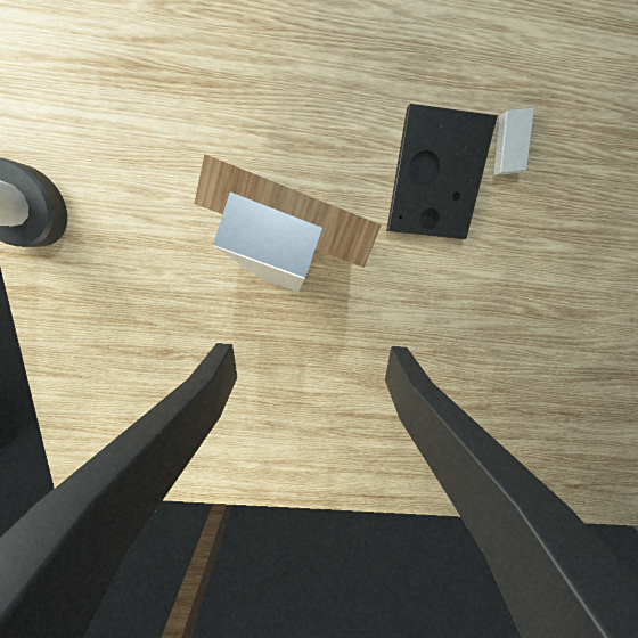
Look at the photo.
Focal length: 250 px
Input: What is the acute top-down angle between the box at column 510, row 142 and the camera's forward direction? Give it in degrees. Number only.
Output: 0
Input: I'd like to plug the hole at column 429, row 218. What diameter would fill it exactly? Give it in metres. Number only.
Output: 0.023
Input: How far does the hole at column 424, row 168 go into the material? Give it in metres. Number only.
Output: 0.005
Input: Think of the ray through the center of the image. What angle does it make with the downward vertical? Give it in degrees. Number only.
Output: 16
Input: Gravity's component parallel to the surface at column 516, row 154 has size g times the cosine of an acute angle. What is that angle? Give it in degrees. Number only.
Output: 90
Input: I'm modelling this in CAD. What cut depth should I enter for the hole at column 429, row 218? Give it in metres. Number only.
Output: 0.008
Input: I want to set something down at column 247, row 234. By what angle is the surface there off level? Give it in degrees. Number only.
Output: 13
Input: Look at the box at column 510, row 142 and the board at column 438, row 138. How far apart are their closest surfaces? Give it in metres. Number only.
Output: 0.007
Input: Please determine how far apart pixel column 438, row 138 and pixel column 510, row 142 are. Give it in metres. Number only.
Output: 0.080
